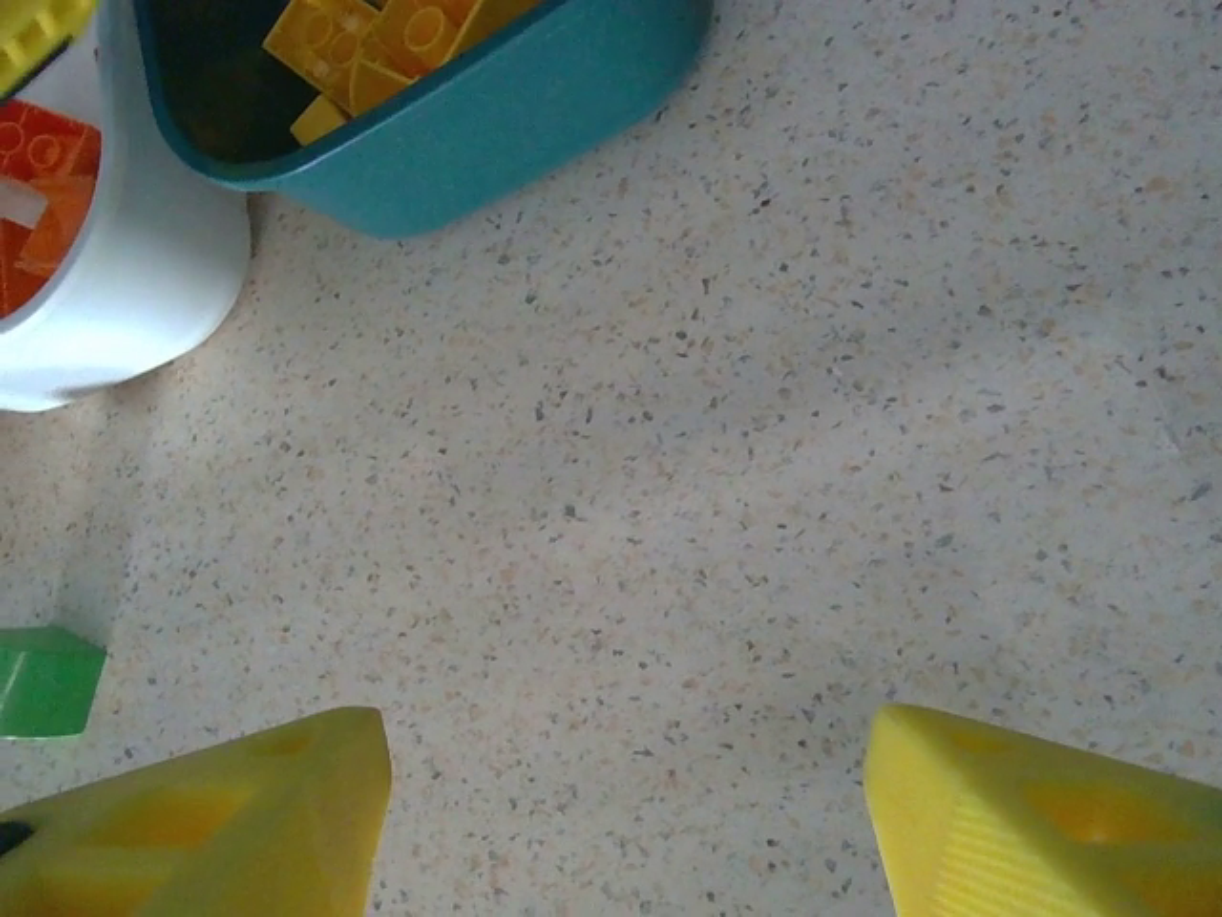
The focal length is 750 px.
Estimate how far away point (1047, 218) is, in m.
0.181
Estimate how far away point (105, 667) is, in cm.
27.4
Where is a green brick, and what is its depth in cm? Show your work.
Position in the image: (42, 681)
Edge pixels: (53, 625), (53, 738)
Size in the image = 738 - 625 = 113 px
True size ≈ 4.1 cm
Distance from the camera = focal length · true size / size in the image = 750 · 4.1 / 113 = 27.2 cm
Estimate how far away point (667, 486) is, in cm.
20.6
